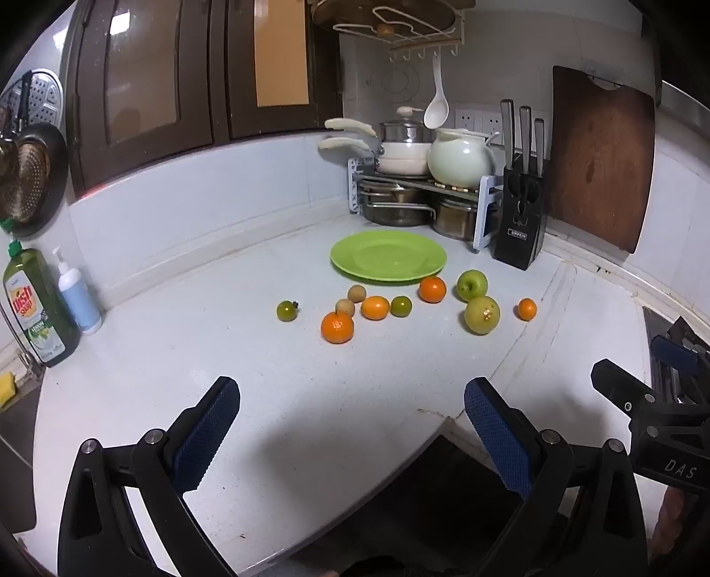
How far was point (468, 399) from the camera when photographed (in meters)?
0.101

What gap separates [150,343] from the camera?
1.113ft

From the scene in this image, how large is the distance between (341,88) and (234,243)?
562mm

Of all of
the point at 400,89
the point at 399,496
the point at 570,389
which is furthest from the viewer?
the point at 400,89

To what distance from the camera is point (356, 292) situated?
399mm

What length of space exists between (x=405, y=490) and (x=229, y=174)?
64.2 cm

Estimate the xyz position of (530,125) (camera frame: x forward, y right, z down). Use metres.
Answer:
(0.314, 0.299, -0.297)

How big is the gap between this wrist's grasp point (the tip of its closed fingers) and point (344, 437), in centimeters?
13.6

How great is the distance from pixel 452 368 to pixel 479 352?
0.048 m

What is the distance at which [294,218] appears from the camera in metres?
0.668

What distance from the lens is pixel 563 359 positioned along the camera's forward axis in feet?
0.923

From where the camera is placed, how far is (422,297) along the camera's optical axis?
39.9 centimetres

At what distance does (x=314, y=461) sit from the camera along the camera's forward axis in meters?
0.211

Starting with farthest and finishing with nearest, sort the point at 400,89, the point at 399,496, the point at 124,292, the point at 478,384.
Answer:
1. the point at 400,89
2. the point at 124,292
3. the point at 399,496
4. the point at 478,384

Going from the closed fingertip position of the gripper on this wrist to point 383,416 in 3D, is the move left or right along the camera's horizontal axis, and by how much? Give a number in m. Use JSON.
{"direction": "right", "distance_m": 0.030}

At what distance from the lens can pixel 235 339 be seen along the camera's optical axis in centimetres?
34.8

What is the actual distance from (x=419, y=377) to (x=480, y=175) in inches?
17.03

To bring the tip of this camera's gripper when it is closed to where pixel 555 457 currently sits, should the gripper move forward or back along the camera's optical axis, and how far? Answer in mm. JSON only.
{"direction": "back", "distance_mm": 79}

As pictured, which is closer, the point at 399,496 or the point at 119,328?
the point at 399,496

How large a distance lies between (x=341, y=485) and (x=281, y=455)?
0.062 m

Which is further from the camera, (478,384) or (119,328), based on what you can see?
(119,328)

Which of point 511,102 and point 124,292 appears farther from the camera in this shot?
point 124,292

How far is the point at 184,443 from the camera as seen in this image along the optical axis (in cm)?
6.1

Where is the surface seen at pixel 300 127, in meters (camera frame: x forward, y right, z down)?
(0.633, -0.142, -0.481)

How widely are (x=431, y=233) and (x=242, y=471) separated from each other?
621 millimetres

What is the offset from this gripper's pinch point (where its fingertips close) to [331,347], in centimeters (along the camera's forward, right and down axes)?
(20.2, -2.6, 2.1)

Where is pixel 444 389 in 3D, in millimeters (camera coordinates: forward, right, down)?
(270, 98, 93)
